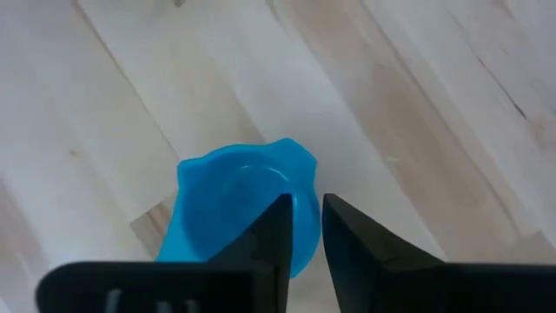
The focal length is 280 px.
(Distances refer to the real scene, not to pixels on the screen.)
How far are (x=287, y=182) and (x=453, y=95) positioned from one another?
3.53 inches

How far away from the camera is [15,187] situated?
6.10 inches

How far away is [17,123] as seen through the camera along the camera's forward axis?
0.503ft

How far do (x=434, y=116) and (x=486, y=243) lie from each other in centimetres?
6.3

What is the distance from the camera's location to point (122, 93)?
146mm

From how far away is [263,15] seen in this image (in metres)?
0.136

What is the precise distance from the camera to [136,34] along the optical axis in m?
0.143

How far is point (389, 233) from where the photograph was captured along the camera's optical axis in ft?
0.239

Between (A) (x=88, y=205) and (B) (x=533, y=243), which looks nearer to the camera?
(B) (x=533, y=243)

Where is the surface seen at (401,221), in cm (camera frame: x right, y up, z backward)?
(5.6, -2.9, -13.2)

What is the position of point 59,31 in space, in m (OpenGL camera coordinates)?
(-0.118, 0.067, -0.148)

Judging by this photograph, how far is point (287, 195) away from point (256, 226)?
0.092 feet

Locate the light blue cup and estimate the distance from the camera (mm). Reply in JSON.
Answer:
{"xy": [235, 209], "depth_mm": 109}

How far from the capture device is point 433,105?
0.130 meters

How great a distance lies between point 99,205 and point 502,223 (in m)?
0.200

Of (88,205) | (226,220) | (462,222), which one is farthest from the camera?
(88,205)

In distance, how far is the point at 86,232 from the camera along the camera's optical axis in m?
0.151

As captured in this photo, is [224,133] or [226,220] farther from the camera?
[224,133]
